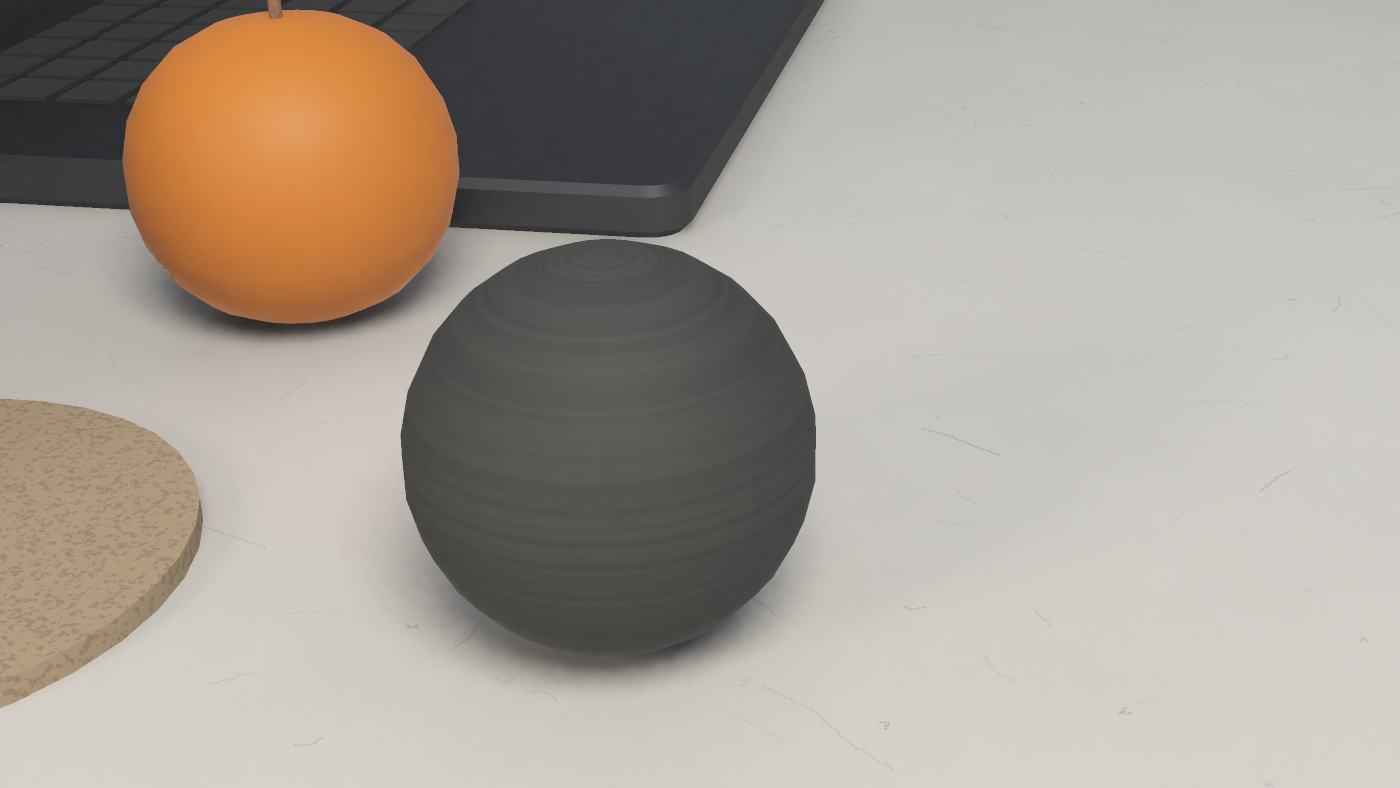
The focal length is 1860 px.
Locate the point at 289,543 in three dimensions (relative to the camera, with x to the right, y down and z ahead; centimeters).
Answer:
(-6.4, 2.3, 29.0)

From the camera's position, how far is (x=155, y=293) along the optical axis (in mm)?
385

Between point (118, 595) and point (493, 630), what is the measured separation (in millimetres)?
55

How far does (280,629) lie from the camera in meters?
0.268

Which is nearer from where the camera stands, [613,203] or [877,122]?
[613,203]

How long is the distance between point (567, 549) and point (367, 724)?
1.60 inches

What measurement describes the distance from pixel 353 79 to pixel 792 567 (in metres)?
0.129

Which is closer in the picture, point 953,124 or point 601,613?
point 601,613

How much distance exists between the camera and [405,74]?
351 millimetres

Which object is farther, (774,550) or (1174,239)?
(1174,239)

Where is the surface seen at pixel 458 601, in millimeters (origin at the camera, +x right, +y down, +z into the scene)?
(-36, 31, 274)

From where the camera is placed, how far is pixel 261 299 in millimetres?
347

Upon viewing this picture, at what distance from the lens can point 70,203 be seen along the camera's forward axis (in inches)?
17.04

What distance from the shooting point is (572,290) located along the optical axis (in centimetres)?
23.6

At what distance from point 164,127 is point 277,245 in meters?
0.030

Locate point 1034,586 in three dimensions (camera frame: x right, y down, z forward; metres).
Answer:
(0.049, 0.028, 0.274)

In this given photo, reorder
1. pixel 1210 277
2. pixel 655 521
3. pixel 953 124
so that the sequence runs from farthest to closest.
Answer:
pixel 953 124
pixel 1210 277
pixel 655 521

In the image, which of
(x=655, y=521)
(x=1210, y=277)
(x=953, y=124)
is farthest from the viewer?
(x=953, y=124)

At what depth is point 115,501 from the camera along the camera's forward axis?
0.970 ft

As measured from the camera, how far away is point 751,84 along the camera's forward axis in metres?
0.476

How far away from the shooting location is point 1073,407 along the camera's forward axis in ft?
1.076

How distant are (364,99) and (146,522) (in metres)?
0.093

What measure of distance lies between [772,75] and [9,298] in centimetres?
21.1
